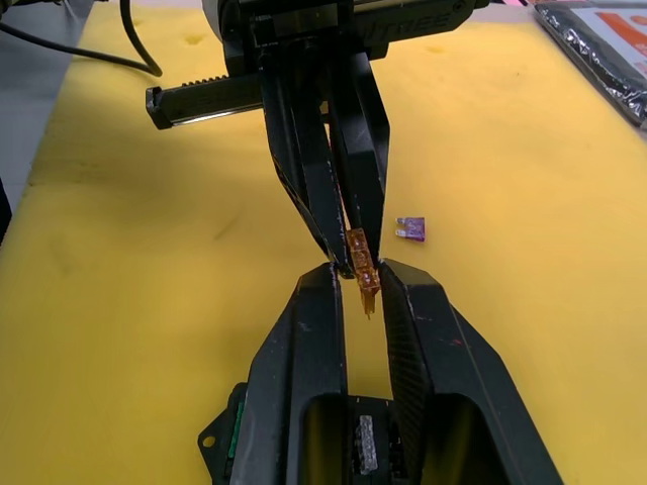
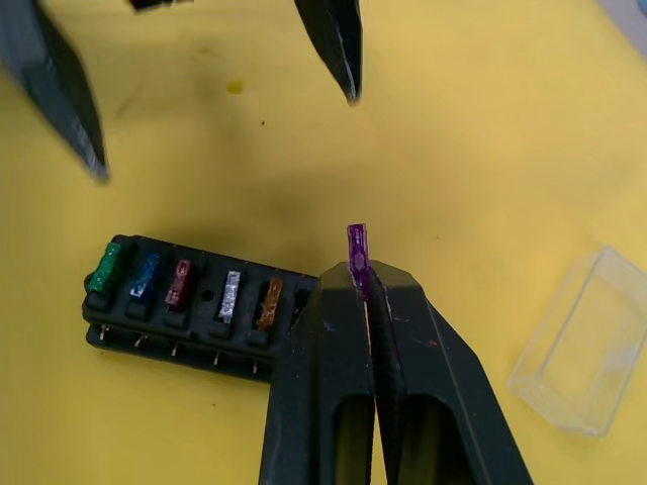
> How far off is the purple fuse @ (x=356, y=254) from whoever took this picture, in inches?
It's about 3.7in away.
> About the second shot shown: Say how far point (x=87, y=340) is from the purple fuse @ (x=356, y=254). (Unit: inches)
I get 4.8in.
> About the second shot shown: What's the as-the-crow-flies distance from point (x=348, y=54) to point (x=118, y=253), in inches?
Approximately 4.2in.
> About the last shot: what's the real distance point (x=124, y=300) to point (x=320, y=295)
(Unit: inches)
About 4.0in apart.
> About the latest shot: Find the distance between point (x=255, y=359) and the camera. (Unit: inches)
5.9in.
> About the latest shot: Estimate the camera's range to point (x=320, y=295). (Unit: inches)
Roughly 2.9in.
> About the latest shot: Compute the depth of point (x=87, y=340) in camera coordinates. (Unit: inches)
It's about 6.0in away.
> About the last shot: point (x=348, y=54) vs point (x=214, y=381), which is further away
Point (x=214, y=381) is more distant.
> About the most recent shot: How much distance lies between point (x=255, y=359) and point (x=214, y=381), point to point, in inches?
It's about 1.1in.
